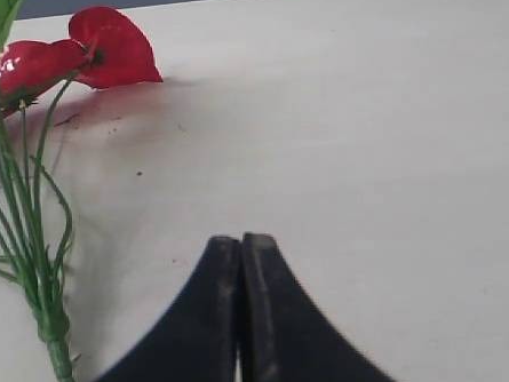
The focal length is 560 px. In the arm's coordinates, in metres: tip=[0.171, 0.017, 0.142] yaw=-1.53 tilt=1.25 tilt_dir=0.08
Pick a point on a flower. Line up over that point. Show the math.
Flower: pixel (122, 57)
Where the gripper would land: below the picture
Offset right in the picture ~ -0.126 m
Offset up in the picture ~ 0.374 m
Picture right, in the arm's axes = (cos(yaw), sin(yaw)) = (cos(-1.53), sin(-1.53)) = (0.041, -0.999)
Picture up, in the arm's axes = (-sin(yaw), cos(yaw)) = (0.999, 0.041)
Move = offset right * picture right + offset up * picture up = -0.126 * (0.041, -0.999) + 0.374 * (0.999, 0.041) = (0.368, 0.141) m
New position = tip + move = (0.171, 0.017) + (0.368, 0.141) = (0.539, 0.158) m
Length of the move = sqrt(0.368**2 + 0.141**2) = 0.394 m
Lined up before moving (within 0.02 m)? 0.394 >= 0.02, so no
